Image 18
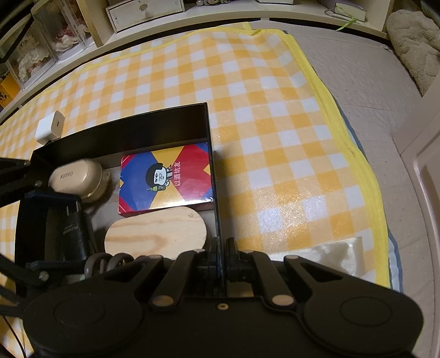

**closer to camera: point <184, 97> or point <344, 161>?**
point <344, 161>

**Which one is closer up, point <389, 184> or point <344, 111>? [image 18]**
point <389, 184>

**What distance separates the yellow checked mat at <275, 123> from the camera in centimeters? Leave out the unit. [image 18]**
20.4

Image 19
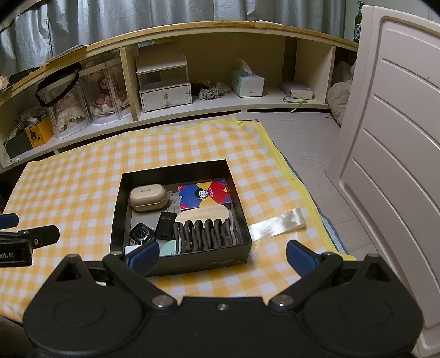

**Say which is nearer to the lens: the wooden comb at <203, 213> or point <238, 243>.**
point <238, 243>

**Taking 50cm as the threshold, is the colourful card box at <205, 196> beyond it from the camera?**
no

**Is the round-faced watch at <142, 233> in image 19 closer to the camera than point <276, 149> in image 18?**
no

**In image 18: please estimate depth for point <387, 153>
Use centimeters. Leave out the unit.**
21.5

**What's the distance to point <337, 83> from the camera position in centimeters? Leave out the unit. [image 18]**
25.1

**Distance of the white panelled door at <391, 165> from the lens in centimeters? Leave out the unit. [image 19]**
26.7

